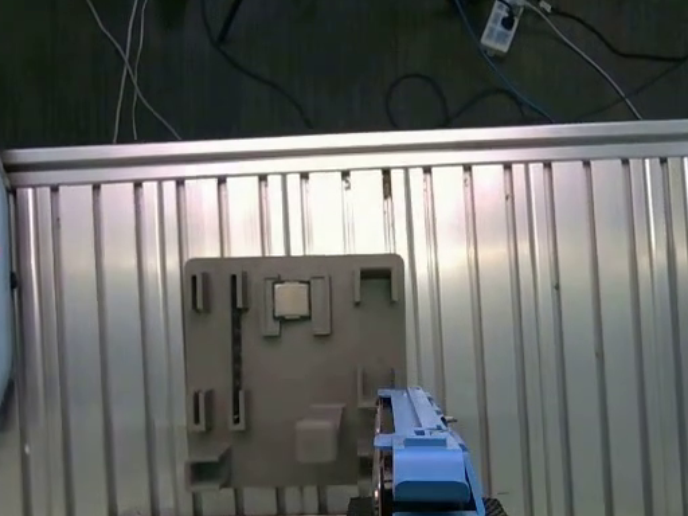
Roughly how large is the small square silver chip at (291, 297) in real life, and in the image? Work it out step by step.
Physical size ≈ 3.5 cm
Edge pixels: (291, 281), (291, 319)
Apparent size = 319 - 281 = 38 px
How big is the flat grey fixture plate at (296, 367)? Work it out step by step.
Physical size ≈ 21.7 cm
Edge pixels: (292, 257), (297, 486)
Apparent size = √((297 - 292)² + (486 - 257)²) = 229 px
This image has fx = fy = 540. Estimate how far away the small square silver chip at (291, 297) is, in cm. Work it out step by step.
Distance = focal length · physical size / apparent size = 540 · 3.5 / 38 = 49.7 cm
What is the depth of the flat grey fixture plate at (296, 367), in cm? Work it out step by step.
Distance = focal length · physical size / apparent size = 540 · 21.7 / 229 = 51.2 cm
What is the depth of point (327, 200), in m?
0.520
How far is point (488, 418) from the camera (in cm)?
52.0
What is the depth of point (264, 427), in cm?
50.0
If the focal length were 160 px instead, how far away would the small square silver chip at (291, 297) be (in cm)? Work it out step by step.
Distance = focal length · physical size / apparent size = 160 · 3.5 / 38 = 14.7 cm
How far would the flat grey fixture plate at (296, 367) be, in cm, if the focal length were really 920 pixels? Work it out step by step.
Distance = focal length · physical size / apparent size = 920 · 21.7 / 229 = 87.2 cm
